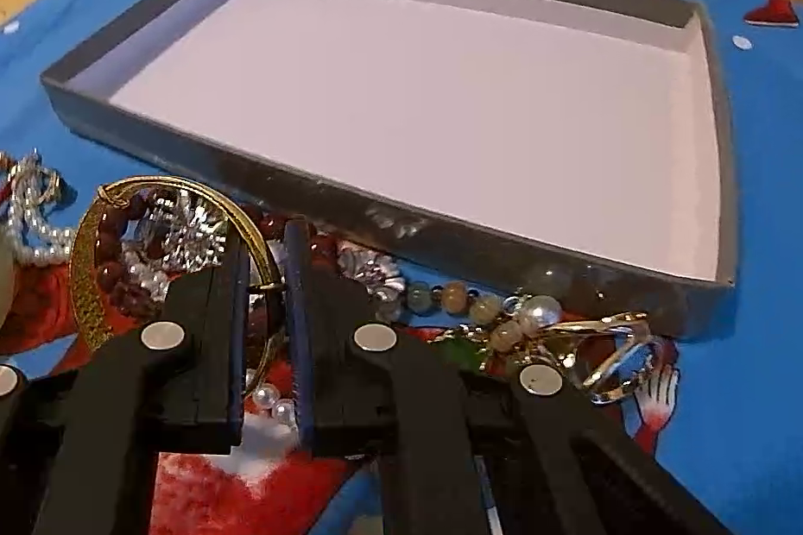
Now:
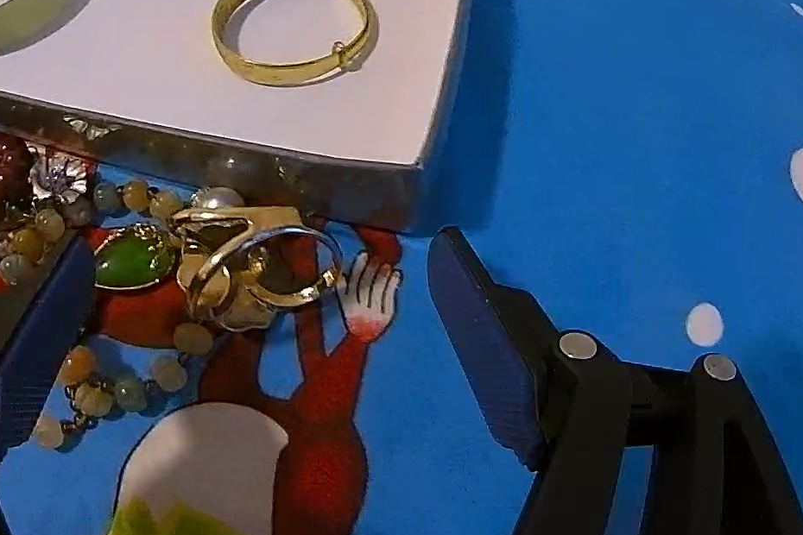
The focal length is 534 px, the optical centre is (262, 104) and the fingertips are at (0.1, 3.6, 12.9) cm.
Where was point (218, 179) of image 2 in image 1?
[537, 287]
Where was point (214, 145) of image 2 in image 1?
[543, 252]
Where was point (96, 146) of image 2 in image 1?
[400, 240]
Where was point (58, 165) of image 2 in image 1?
[367, 260]
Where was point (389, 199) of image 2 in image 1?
[671, 308]
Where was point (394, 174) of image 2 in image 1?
[686, 287]
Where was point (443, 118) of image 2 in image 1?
[734, 245]
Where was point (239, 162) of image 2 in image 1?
[558, 272]
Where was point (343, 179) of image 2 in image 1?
[641, 288]
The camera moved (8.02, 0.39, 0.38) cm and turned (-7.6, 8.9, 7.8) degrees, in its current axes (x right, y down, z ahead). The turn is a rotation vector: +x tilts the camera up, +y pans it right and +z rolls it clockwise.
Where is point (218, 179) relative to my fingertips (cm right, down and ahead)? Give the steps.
In image 1: (537, 287)
Lens distortion: too large to triangulate
Depth by eye ≈ 15.0 cm
Right of the camera = (x − centre x) × depth ÷ focal length = (218 − 262) × 15.0 ÷ 534 = -1.2 cm
Down from the camera = (y − centre y) × depth ÷ focal length = (179 − 104) × 15.0 ÷ 534 = 2.1 cm
From the fingertips = (right, down, depth) − fingertips = (-1.2, 2.1, 15.0) − (0.1, 3.6, 12.9) = (-1.3, -1.5, 2.1) cm
Would the fingertips close on that exact spot? no
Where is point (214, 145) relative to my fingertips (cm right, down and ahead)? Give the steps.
In image 1: (543, 252)
Lens distortion: too large to triangulate
Depth by eye ≈ 13.6 cm
Right of the camera = (x − centre x) × depth ÷ focal length = (214 − 262) × 13.6 ÷ 534 = -1.2 cm
Down from the camera = (y − centre y) × depth ÷ focal length = (145 − 104) × 13.6 ÷ 534 = 1.0 cm
From the fingertips = (right, down, depth) − fingertips = (-1.2, 1.0, 13.6) − (0.1, 3.6, 12.9) = (-1.3, -2.6, 0.7) cm
Would the fingertips close on that exact spot? no
